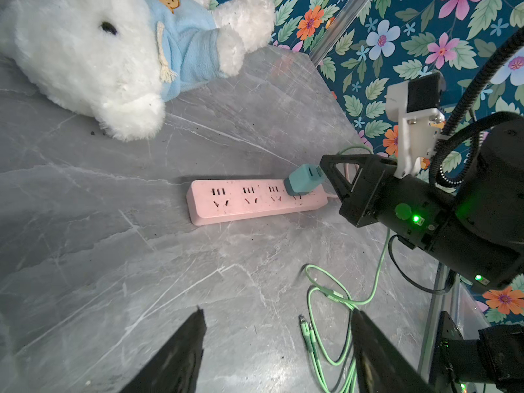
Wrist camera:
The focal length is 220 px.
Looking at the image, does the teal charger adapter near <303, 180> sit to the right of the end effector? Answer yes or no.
Yes

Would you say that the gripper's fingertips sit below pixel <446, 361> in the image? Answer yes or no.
No

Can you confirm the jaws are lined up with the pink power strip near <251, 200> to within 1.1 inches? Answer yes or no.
No

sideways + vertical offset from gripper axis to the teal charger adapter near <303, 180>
Right: 1.1 inches, down: 1.2 inches

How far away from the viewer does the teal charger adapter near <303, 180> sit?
About 12.0 inches

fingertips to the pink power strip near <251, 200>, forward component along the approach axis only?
About 7.4 inches

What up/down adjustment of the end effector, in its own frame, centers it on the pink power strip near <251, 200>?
Down: 1.7 inches

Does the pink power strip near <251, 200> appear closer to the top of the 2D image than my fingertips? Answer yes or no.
Yes

